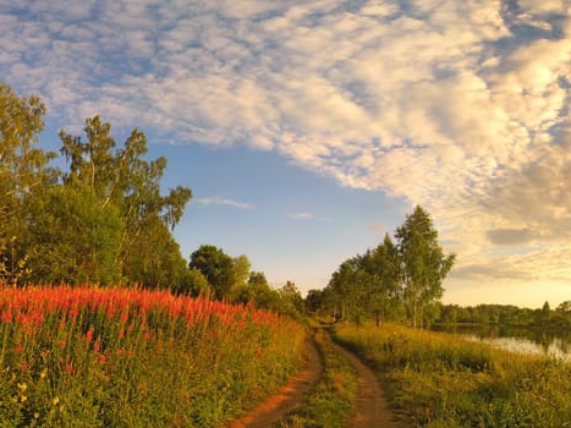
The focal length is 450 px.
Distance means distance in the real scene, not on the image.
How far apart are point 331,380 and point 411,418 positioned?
3432mm

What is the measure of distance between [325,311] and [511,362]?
141 feet

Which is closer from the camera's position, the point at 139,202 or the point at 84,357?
the point at 84,357

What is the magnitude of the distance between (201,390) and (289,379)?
190 inches

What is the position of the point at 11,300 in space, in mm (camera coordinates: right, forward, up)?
(-4692, 7396, -1479)

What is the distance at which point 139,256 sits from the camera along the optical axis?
40537 millimetres

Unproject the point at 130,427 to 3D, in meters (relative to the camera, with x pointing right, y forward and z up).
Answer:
(-2.12, 6.01, -2.92)

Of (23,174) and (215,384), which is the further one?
(23,174)

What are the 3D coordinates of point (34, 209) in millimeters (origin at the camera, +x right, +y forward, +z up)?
(-15812, 27342, 266)

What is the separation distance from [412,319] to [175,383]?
140 feet

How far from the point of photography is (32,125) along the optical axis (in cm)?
2801

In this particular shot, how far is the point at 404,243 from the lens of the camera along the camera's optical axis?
46.4 m

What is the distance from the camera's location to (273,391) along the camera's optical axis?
413 inches

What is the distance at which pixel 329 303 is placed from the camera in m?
49.5

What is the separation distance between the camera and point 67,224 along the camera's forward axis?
89.7 ft

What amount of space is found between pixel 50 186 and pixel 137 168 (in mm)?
6895

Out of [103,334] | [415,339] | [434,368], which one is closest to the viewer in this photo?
[103,334]

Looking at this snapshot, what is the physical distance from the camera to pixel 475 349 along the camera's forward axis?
15.3 m

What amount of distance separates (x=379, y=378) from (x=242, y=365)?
5.30 metres

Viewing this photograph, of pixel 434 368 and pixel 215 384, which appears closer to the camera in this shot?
pixel 215 384

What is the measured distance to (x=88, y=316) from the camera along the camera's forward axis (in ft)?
25.9

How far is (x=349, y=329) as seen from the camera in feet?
99.7

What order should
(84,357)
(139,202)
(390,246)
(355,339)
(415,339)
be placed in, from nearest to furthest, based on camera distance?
(84,357)
(415,339)
(355,339)
(139,202)
(390,246)
